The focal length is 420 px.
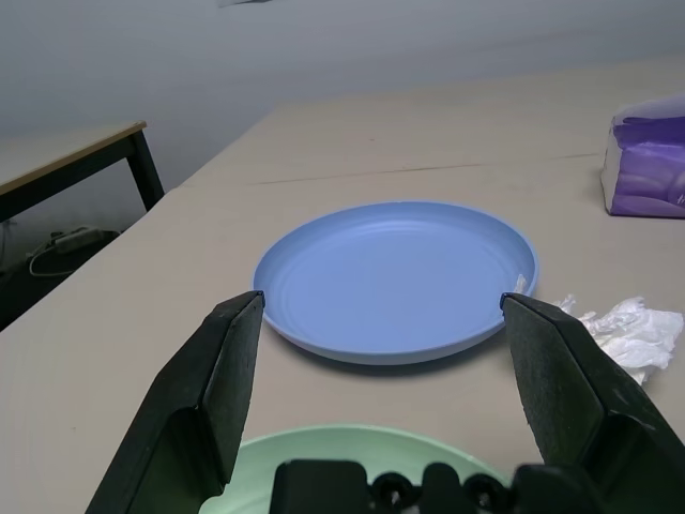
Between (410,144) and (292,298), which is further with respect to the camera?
(410,144)

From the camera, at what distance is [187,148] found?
1.52m

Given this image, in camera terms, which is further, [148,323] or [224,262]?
[224,262]

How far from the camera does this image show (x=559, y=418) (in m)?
0.09

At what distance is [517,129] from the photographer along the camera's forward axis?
0.58 metres

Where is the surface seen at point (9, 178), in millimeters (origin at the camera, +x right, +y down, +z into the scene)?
(-619, -149, 766)

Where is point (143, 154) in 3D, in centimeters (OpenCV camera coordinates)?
(-52.6, -27.5, 109.7)

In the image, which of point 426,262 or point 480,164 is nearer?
point 426,262

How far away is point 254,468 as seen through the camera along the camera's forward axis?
0.585ft

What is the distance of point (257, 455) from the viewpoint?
7.03 inches

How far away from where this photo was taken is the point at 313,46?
1.24m

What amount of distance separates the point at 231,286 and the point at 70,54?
150.4 cm

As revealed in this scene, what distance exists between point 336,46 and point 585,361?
4.345 ft

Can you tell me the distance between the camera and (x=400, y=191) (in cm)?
44.8

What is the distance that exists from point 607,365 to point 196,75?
1523 millimetres

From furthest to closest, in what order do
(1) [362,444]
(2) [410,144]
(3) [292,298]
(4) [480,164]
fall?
(2) [410,144], (4) [480,164], (3) [292,298], (1) [362,444]

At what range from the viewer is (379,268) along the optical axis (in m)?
0.31

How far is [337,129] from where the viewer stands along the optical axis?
736mm

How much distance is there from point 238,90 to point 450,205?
4.030 ft

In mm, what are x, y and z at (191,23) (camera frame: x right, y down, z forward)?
(-464, -720, 1263)

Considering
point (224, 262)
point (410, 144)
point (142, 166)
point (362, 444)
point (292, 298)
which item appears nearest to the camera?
point (362, 444)

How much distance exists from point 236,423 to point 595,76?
0.96m

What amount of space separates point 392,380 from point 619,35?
1297 millimetres
